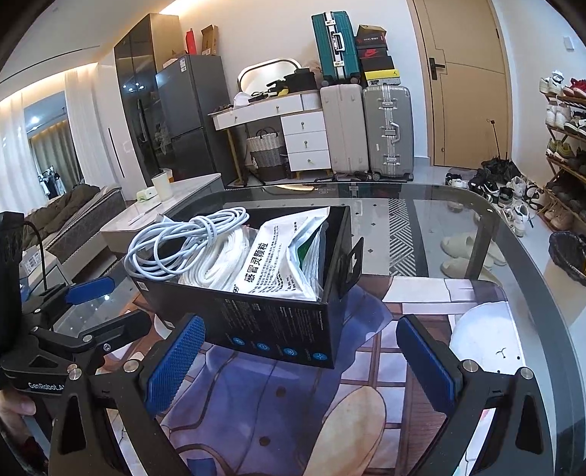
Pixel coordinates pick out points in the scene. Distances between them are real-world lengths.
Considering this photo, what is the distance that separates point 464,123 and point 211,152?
7.652ft

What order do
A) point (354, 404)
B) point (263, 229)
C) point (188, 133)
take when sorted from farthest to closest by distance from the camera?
point (188, 133) > point (263, 229) > point (354, 404)

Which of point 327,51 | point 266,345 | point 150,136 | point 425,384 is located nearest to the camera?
point 425,384

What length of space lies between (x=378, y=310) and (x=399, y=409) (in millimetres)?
92

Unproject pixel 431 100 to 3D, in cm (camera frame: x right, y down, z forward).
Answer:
(118.5, -122.5, 151.6)

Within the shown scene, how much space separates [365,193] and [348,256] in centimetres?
31.7

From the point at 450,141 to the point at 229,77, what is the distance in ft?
7.38

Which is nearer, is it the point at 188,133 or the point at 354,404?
the point at 354,404

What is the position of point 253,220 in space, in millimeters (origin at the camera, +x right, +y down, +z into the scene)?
(-40, -18, 238)

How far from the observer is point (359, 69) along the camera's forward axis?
1.32m

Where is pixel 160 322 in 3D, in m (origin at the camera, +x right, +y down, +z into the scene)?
(-0.148, 0.091, 0.216)

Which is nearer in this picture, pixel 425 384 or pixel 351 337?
pixel 425 384

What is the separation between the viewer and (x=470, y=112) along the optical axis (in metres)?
1.40

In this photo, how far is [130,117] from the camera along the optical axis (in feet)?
6.81

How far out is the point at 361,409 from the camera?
117mm

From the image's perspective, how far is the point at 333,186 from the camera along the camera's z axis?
1.570 feet

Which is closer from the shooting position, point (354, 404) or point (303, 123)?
point (354, 404)

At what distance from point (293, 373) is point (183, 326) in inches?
3.94

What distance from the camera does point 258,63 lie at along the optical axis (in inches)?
70.69

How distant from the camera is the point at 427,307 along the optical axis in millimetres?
176

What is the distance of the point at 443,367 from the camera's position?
0.06m

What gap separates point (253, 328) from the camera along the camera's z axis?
14.3 cm

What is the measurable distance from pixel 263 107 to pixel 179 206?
1.17m
